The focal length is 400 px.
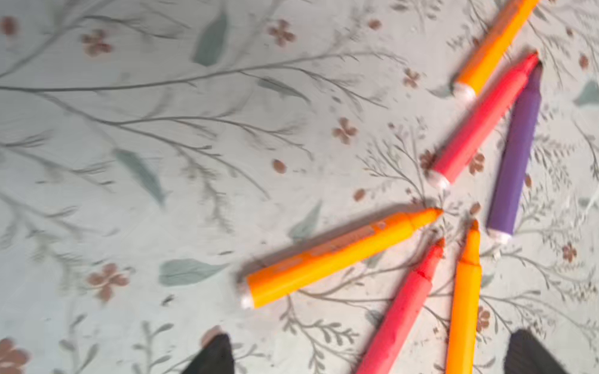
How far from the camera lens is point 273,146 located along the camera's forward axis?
22.3 centimetres

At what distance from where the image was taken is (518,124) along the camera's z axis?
0.823 ft

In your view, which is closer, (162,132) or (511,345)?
(511,345)

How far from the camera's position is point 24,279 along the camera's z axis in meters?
0.203

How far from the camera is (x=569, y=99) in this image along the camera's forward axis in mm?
271

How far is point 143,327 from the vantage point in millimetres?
215

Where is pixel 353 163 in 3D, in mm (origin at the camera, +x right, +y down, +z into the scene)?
(32, -13, 234)

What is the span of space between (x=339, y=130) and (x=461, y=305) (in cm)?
12.4

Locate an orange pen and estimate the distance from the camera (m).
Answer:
(462,334), 0.242 m

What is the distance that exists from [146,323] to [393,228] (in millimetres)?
129

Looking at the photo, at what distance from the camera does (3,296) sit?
20.2cm

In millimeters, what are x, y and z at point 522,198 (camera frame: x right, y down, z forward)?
(156, 9, 264)

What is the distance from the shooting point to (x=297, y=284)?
0.217 metres

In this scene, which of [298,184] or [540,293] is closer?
[298,184]

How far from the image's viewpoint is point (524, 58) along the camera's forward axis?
0.846 feet

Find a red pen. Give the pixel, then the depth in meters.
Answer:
[386,346], 0.231 meters

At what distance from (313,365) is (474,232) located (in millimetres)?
118

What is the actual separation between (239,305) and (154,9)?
14.6 cm

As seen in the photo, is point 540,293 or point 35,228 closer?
point 35,228
